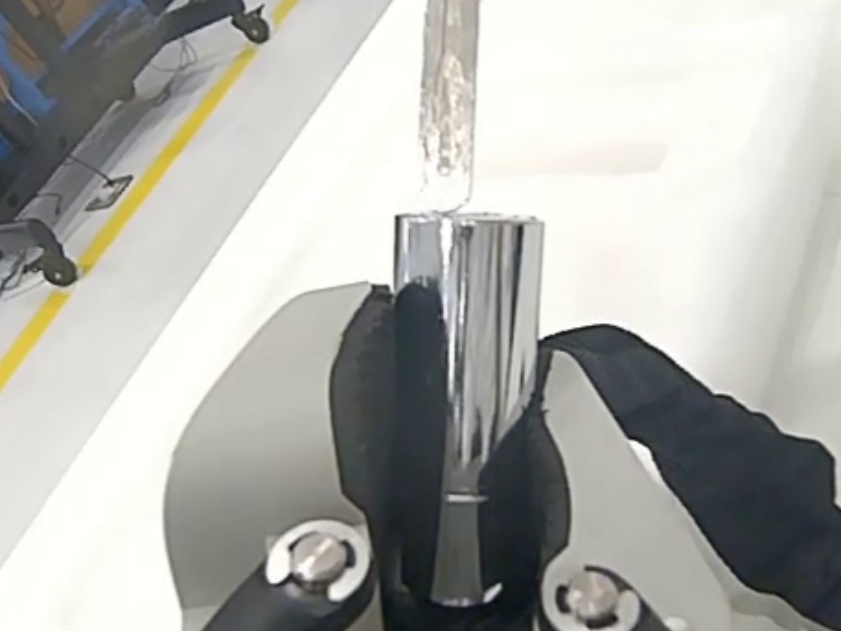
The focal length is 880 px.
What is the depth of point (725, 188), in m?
0.29
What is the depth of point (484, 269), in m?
0.11
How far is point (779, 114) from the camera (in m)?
0.30
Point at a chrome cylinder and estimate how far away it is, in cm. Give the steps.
Pixel: (462, 271)
Opposite edges: (462, 604), (469, 214)
Size in pixels = √((469 - 462)² + (604 - 214)²) = 390 px
Real size ≈ 4.9 cm
Distance = focal length × real size / size in pixels = 880 × 4.9 / 390 = 11.1 cm
